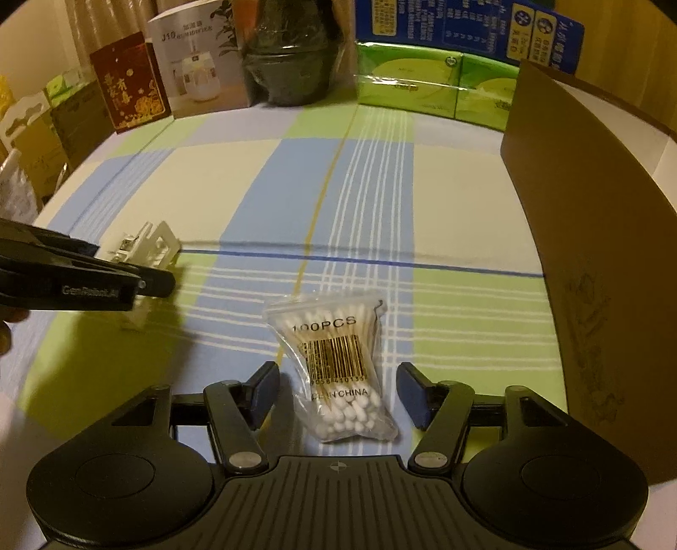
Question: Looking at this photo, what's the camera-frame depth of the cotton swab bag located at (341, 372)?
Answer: 0.132 m

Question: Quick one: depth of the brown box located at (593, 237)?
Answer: 0.135 m

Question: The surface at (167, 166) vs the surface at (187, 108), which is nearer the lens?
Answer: the surface at (167, 166)

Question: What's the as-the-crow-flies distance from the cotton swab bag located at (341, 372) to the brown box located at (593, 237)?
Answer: 0.158 m

